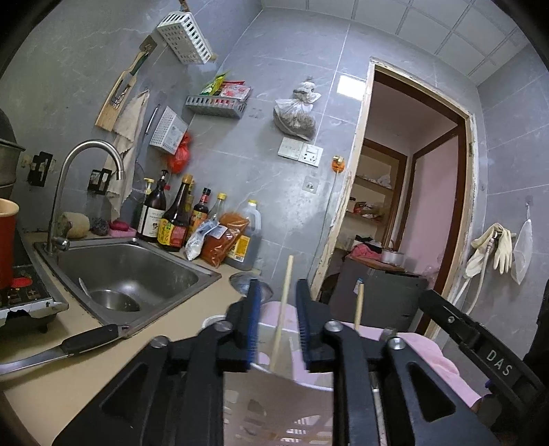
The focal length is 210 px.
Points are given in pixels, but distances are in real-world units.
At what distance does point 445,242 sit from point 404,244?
0.65m

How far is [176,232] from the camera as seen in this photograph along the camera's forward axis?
0.65 m

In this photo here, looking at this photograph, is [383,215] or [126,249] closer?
[126,249]

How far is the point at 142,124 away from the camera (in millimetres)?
542

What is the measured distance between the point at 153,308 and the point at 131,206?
53.2cm

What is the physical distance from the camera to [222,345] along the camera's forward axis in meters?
0.07

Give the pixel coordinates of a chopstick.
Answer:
(283, 313)

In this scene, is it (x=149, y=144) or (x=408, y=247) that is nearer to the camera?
(x=149, y=144)

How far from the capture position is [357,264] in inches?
53.38

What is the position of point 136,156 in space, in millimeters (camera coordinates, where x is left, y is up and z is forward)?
(497, 245, 622)

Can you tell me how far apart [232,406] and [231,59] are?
1285 mm

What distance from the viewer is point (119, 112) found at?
0.45m

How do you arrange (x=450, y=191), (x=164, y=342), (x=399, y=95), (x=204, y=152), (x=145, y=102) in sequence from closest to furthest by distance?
(x=164, y=342)
(x=145, y=102)
(x=204, y=152)
(x=450, y=191)
(x=399, y=95)

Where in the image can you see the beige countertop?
[68, 378]

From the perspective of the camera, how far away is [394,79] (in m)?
0.86

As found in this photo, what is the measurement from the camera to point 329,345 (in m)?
0.07

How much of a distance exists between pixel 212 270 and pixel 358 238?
1.75 m

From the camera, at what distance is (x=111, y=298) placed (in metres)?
0.40

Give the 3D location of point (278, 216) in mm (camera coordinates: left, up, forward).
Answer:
(-18, 26, 828)
